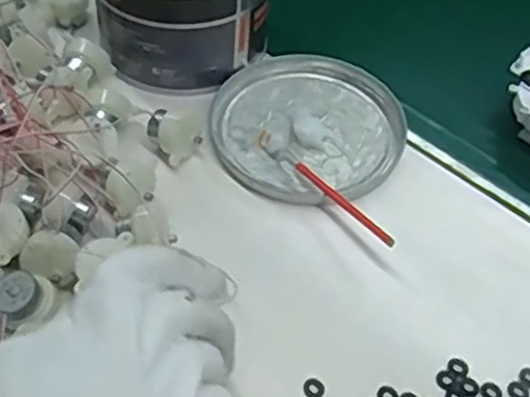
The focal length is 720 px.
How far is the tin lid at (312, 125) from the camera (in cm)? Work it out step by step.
Opposite edges: (208, 129), (406, 129)
True size ≈ 13.7 cm
Size in the image = 406 − 208 = 198 px
Depth = focal length × true size / size in the image = 720 × 13.7 / 198 = 49.8 cm
